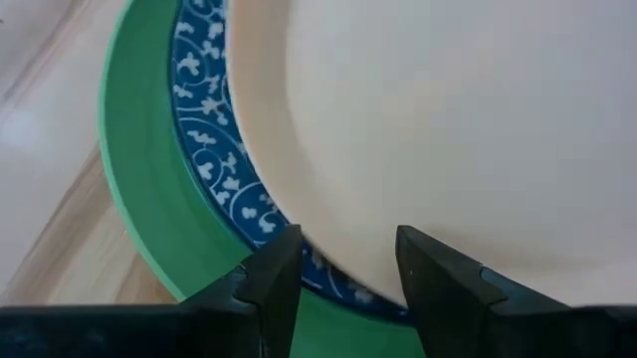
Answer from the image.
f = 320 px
the blue patterned plate at (215, 169) approach depth from the gripper tips - 2.3cm
hand lateral shift for the big green plate at (138, 200) - left: 7.7cm
hand lateral shift for the blue patterned plate at (215, 169) - left: 5.1cm
Cam-frame fingertip up/down to face the blue patterned plate at (215, 169) - up
the big green plate at (138, 200) vertical displacement from end effector boresight, wrist camera - up: 0.9cm
